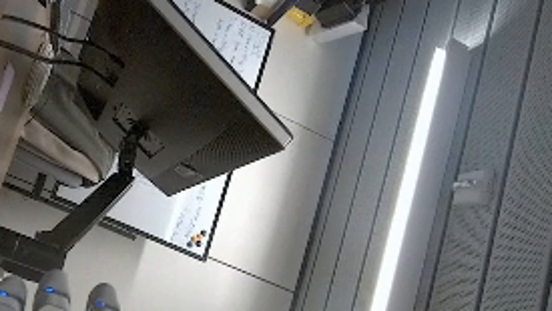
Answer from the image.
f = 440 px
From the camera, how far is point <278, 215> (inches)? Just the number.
100.5

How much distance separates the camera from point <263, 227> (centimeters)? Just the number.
250.2

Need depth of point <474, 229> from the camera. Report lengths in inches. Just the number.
73.1

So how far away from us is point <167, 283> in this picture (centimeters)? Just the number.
218.5

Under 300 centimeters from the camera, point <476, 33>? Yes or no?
Yes

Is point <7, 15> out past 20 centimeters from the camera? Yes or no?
Yes

